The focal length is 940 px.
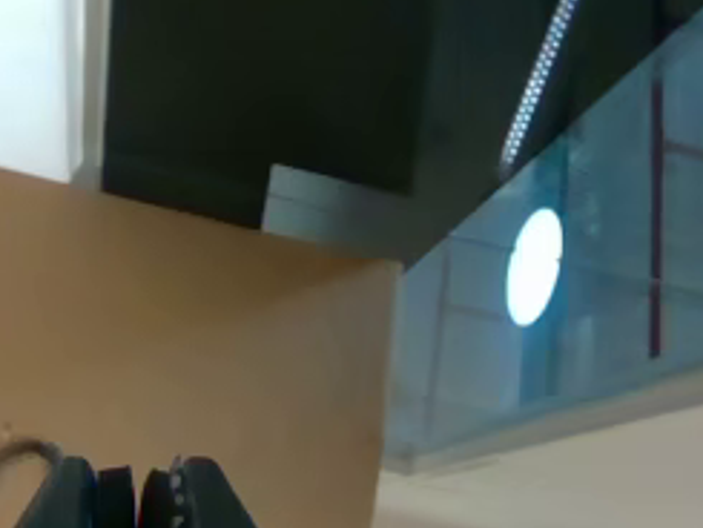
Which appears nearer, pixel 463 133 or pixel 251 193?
pixel 463 133

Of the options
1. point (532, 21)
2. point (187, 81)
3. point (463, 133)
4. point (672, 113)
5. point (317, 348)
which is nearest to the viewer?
point (532, 21)

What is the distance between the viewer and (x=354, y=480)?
1067 millimetres

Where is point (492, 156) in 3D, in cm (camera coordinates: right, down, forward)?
(14.7, -12.0, 107.6)

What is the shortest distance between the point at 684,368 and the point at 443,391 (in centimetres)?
219.2

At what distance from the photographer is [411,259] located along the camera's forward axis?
48.48 inches

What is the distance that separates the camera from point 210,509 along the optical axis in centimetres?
8.0

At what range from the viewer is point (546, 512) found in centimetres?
289.1

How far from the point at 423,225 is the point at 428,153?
170 millimetres

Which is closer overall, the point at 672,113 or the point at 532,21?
the point at 532,21

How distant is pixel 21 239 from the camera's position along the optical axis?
103.9 cm

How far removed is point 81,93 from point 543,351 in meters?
2.779

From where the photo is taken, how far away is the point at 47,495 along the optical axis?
0.081 m

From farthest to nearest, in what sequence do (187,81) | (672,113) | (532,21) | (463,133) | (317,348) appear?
(672,113), (317,348), (463,133), (187,81), (532,21)

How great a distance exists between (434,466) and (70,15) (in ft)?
6.835

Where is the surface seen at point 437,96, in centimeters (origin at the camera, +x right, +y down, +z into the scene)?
(8.2, -16.9, 96.6)

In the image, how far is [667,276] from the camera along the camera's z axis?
2.950 m

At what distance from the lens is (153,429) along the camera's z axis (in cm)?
102.0

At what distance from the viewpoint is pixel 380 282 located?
1146mm

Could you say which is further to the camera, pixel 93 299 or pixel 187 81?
pixel 93 299

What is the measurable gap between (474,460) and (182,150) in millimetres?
1504

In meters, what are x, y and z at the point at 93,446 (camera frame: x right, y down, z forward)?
(-0.279, 0.199, 0.997)

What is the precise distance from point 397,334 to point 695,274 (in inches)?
76.96
